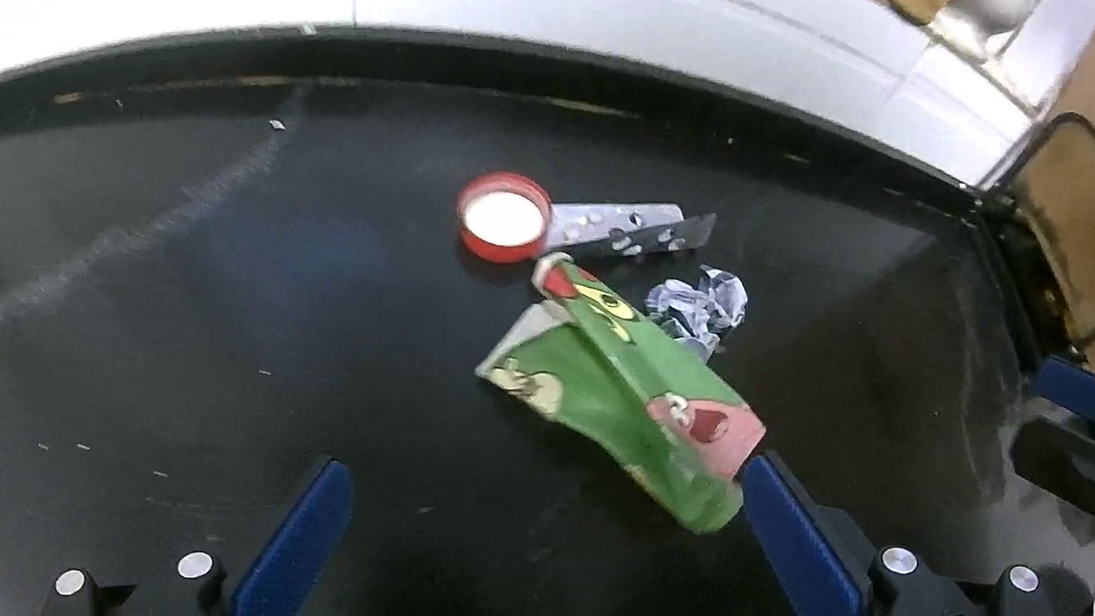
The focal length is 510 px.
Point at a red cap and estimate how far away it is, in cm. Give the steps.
Pixel: (504, 217)
Edge pixels: (458, 217), (552, 217)
Size in pixels = 552 - 458 = 94 px
True size: about 5.2 cm
Distance from the camera = focal length * true size / size in pixels = 510 * 5.2 / 94 = 28.2 cm
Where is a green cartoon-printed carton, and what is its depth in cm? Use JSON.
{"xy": [622, 402], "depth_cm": 20.9}
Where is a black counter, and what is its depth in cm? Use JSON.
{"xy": [209, 360], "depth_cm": 21.3}
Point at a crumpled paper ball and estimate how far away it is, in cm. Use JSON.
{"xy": [696, 307], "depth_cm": 25.3}
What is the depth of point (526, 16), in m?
0.309
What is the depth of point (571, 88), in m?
0.348
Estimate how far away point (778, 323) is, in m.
0.301
